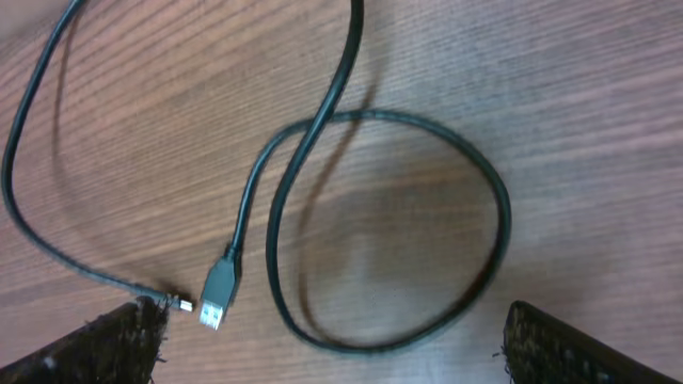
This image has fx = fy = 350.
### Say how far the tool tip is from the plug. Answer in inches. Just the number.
4.3

